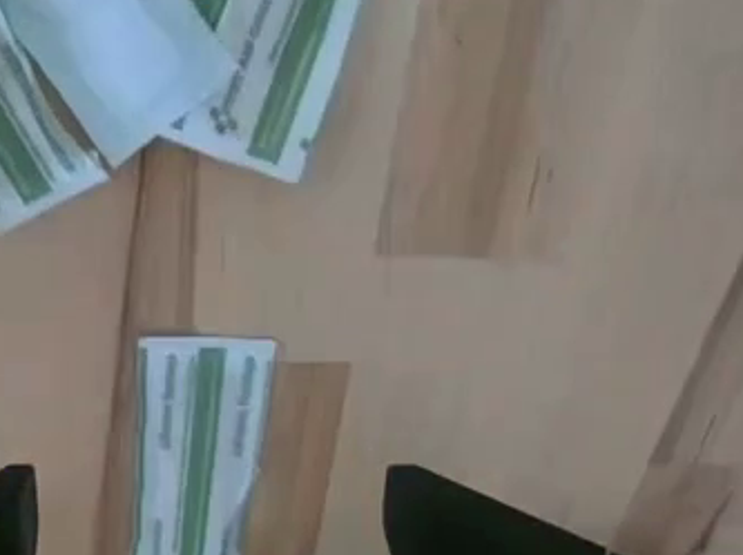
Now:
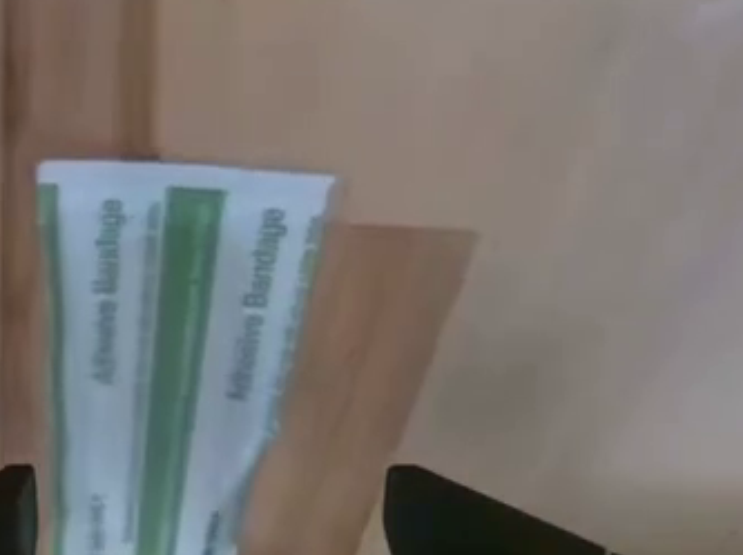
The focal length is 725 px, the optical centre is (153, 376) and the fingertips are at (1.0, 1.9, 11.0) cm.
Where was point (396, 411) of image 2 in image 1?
[324, 462]
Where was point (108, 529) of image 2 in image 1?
[163, 543]
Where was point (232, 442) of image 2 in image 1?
[235, 483]
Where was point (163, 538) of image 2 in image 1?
[196, 547]
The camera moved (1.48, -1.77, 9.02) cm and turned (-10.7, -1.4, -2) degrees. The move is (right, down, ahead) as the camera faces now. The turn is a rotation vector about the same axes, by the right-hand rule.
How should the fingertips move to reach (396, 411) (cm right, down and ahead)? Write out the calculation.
Match in image 1: (324, 462)
Lens distortion: small
Corrected for the turn = (324, 462) rotated by (10.7, 1.4, 2) degrees = (341, 332)
Parallax in y = 332 − 411 = -79 px
Pixels from centre = 332 − 376 = -44 px
Depth = (focal length × move down − pixels from centre × move ahead) ÷ parallax = (725 × (-1.77) − (-44) × 9.02) ÷ (-79) = (-1283.25 − (-396.88)) ÷ (-79) = -886.37 ÷ (-79) = 11.2 cm
Right of the camera = (x − centre x) × depth ÷ focal length = (396 − 153) × 11.2 ÷ 725 = 3.8 cm
Down from the camera = (y − centre y) × depth ÷ focal length = (411 − 376) × 11.2 ÷ 725 = 0.5 cm
Offset = (right, down, depth) − fingertips = (3.8, 0.5, 11.2) − (1.0, 1.9, 11.0) = (2.8, -1.4, 0.2) cm
Between the fingers? maybe
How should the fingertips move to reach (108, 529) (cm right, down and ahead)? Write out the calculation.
Match in image 1: (163, 543)
Lens distortion: small
Corrected for the turn = (163, 543) rotated by (10.7, 1.4, 2) degrees = (177, 405)
Parallax in y = 405 − 529 = -124 px
Pixels from centre = 405 − 376 = 29 px
Depth = (focal length × move down − pixels from centre × move ahead) ÷ parallax = (725 × (-1.77) − 29 × 9.02) ÷ (-124) = (-1283.25 − 261.58) ÷ (-124) = -1544.83 ÷ (-124) = 12.5 cm
Right of the camera = (x − centre x) × depth ÷ focal length = (108 − 153) × 12.5 ÷ 725 = -0.8 cm
Down from the camera = (y − centre y) × depth ÷ focal length = (529 − 376) × 12.5 ÷ 725 = 2.6 cm
Offset = (right, down, depth) − fingertips = (-0.8, 2.6, 12.5) − (1.0, 1.9, 11.0) = (-1.8, 0.7, 1.5) cm
Between the fingers? maybe
